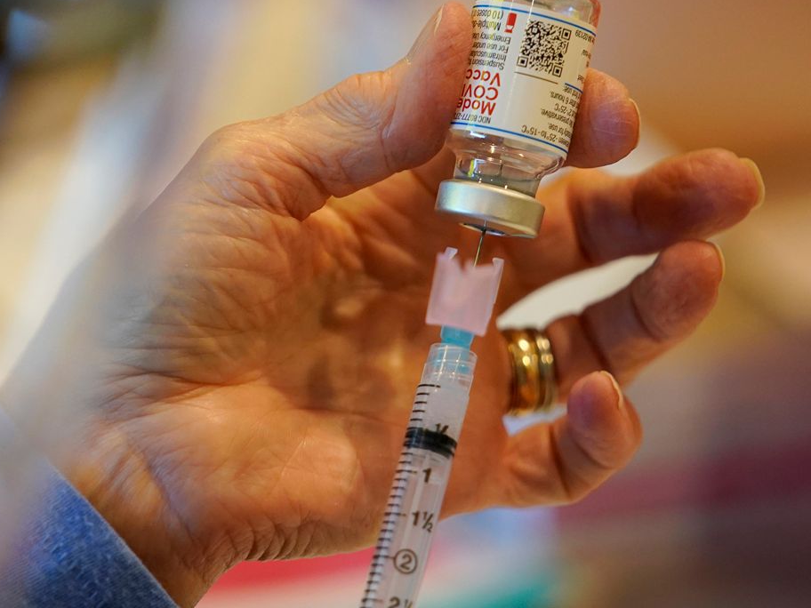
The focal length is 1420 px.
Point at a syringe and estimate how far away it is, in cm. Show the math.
Pixel: (421, 475)
Edges: (385, 607), (461, 332)
Size in pixels = sqrt((461 - 385)^2 + (607 - 332)^2) = 285 px
True size: about 5.5 cm
Distance = focal length * true size / size in pixels = 1420 * 5.5 / 285 = 27.4 cm
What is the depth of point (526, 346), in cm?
32.7
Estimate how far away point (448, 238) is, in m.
0.320
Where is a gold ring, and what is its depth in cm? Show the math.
Pixel: (531, 370)
Edges: (525, 328), (535, 412)
Size in pixels = sqrt((535 - 525)^2 + (412 - 328)^2) = 85 px
True size: about 1.9 cm
Distance = focal length * true size / size in pixels = 1420 * 1.9 / 85 = 31.7 cm
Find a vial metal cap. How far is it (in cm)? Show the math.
Pixel: (490, 207)
Edges: (439, 194), (542, 221)
Size in pixels = sqrt((542 - 439)^2 + (221 - 194)^2) = 106 px
True size: about 2.0 cm
Distance = focal length * true size / size in pixels = 1420 * 2.0 / 106 = 26.8 cm
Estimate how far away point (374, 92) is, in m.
0.268
